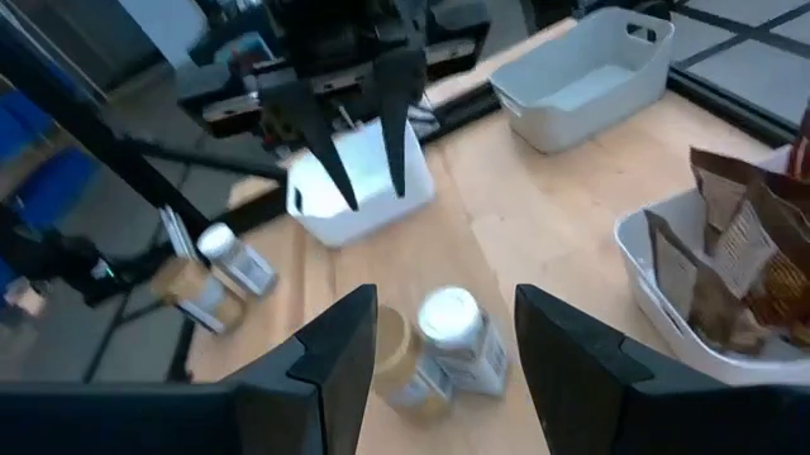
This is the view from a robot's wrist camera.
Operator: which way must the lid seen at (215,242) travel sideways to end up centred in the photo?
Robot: right
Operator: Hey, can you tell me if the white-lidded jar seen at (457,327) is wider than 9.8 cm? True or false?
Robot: false
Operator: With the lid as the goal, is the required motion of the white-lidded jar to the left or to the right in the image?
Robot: left
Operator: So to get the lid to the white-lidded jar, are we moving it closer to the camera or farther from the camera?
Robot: closer
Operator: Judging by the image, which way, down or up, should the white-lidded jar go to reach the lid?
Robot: up
